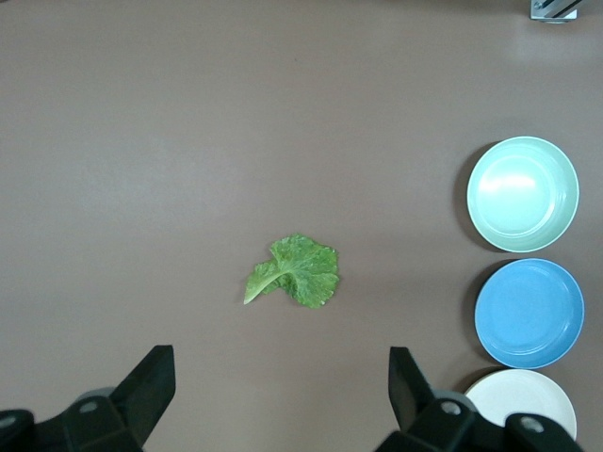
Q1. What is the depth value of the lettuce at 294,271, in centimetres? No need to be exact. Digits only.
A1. 62

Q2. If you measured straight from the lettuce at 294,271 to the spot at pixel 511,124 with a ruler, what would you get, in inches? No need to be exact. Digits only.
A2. 18

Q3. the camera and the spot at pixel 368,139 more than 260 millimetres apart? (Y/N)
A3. Y

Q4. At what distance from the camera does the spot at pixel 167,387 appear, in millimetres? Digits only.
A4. 144

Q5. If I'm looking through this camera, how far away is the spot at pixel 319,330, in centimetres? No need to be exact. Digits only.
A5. 65

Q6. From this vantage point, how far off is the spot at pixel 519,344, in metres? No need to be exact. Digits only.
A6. 0.66

